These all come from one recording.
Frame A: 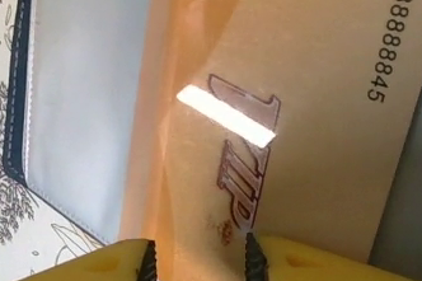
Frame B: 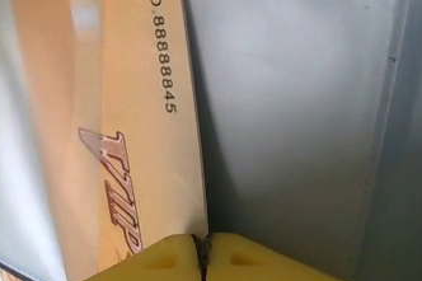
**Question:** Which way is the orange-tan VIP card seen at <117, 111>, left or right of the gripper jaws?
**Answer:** left

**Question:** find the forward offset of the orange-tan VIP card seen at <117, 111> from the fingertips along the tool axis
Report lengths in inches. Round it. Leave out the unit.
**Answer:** 1

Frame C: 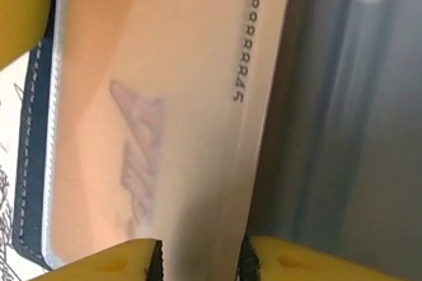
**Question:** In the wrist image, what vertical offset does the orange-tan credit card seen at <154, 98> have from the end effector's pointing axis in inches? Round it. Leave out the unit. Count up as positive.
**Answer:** +1

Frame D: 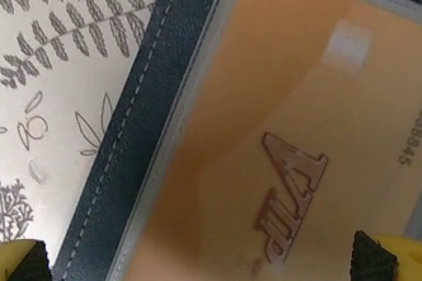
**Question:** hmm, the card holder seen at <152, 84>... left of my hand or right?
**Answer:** left

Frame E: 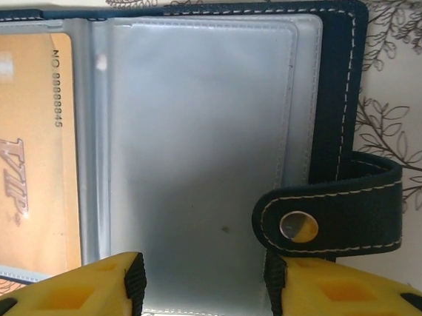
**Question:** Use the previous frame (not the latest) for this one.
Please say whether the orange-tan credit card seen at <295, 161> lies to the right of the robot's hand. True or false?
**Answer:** true

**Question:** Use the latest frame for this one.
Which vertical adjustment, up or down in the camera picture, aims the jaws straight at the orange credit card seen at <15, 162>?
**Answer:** up

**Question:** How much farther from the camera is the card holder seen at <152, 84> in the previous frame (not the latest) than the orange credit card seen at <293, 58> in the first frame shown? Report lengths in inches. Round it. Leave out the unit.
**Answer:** 1

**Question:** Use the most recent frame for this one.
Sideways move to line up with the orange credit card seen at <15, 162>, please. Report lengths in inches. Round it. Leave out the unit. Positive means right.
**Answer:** -3

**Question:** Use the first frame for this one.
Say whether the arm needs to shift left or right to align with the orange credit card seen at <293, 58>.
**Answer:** right

